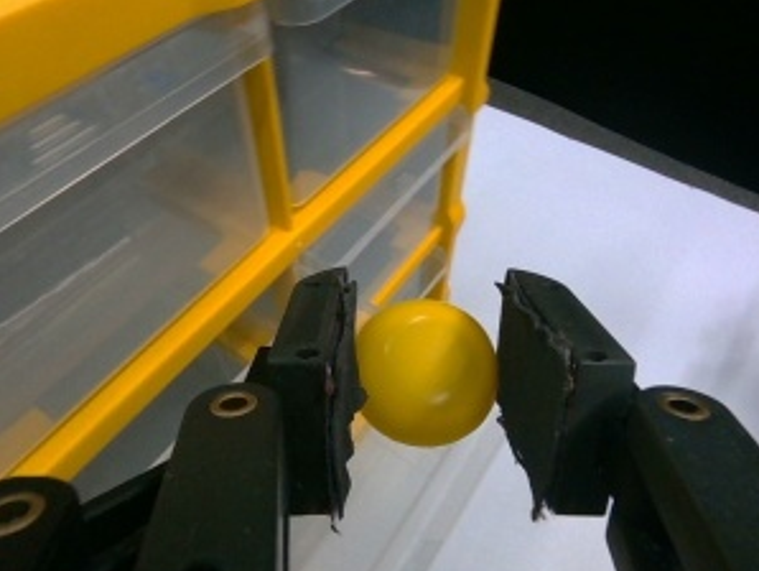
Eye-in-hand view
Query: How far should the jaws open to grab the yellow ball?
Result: 2.3 centimetres.
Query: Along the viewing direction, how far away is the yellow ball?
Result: 8.8 centimetres.
